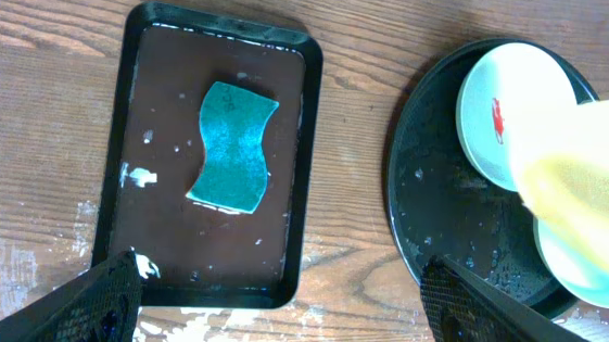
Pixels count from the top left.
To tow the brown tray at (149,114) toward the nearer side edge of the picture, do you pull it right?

no

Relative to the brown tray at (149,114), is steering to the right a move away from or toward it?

away from

